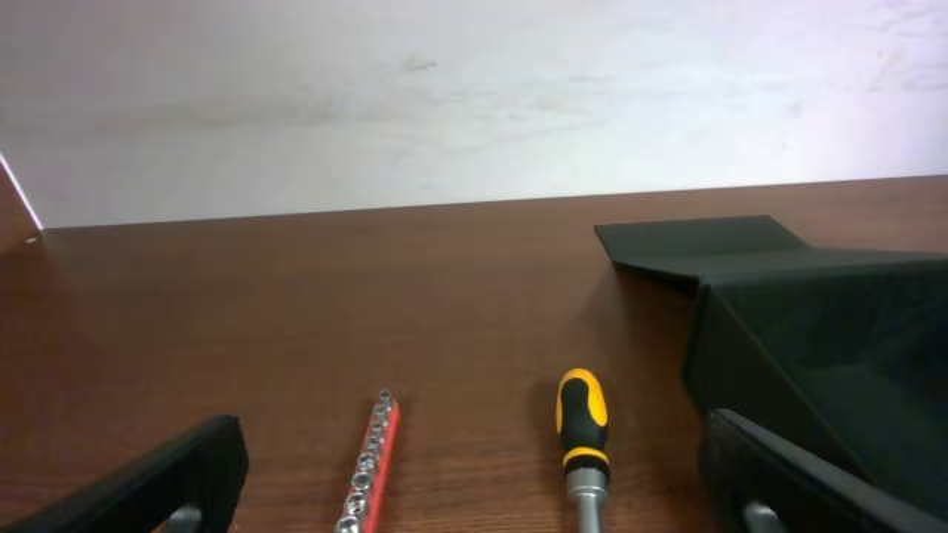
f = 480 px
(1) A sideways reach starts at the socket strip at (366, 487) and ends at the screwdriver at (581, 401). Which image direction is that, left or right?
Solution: Right.
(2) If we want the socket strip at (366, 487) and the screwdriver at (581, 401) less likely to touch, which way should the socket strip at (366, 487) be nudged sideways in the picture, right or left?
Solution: Left.
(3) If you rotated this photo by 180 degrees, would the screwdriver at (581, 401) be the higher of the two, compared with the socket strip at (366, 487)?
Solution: No.
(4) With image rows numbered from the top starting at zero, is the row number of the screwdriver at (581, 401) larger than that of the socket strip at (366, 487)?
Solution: No.
